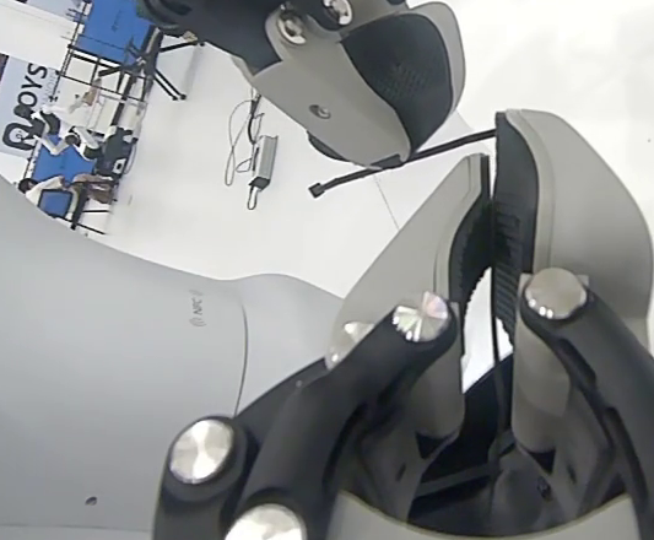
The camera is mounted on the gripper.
> Is the surface at (320, 399) located more distant from the camera compared to the surface at (81, 199)?
no
> Tell me the distance from the camera to the surface at (31, 491). Answer in mm. A rough figure will do.
approx. 410mm
> Is the camera closer to the surface at (432, 392) than to the surface at (216, 210)?
yes
> The surface at (491, 219) or the surface at (341, 109): which one is nearer the camera?
the surface at (491, 219)
> how far the surface at (432, 392) from the surface at (81, 199)
Answer in mm. A rough figure will do.
approx. 4945mm
> Calculate the distance from the surface at (216, 210) to the surface at (491, 219). Answer in mm. A rough figure will do.
approx. 3199mm
